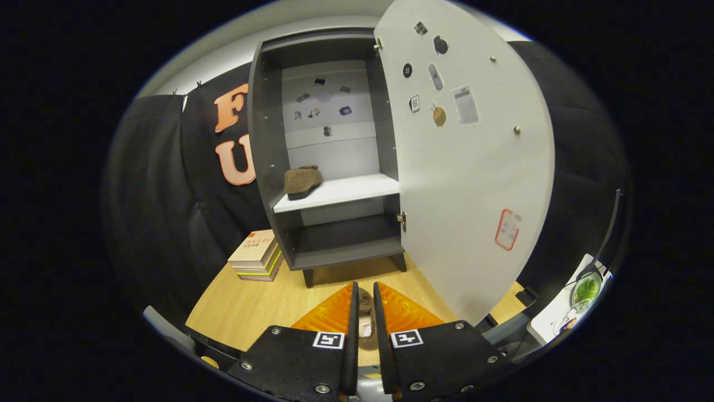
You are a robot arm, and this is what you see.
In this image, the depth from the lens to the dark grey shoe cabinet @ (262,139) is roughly 38.2cm.
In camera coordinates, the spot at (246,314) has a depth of 37.3cm.
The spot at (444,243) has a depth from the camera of 28.5cm.
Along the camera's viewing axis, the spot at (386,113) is 48.6cm out.
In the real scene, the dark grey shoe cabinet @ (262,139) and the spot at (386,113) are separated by 36.8cm, point to point.
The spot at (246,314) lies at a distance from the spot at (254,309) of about 3.7cm.
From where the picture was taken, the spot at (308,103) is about 55.6cm away.
